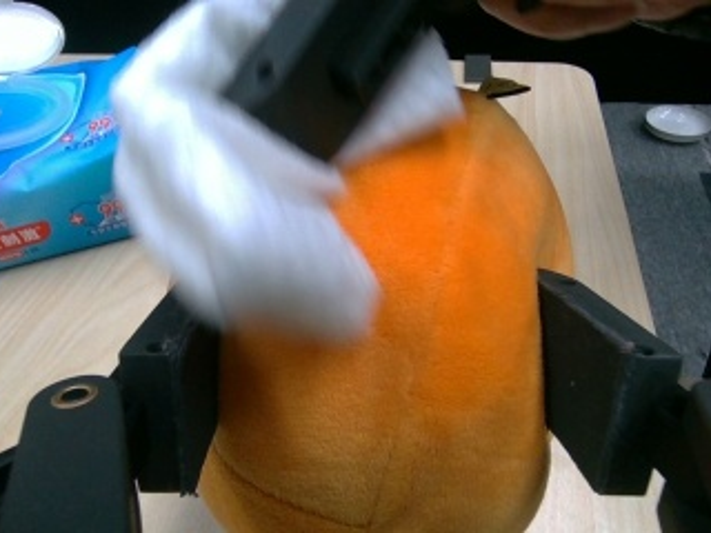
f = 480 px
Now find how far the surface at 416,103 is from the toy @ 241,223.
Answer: 3.8 centimetres
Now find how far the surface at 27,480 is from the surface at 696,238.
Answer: 143.1 centimetres
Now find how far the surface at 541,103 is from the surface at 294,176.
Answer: 32.6 centimetres
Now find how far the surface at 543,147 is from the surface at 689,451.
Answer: 27.7 centimetres
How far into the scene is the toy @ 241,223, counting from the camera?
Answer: 6.6 centimetres
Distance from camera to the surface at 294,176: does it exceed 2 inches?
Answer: Yes
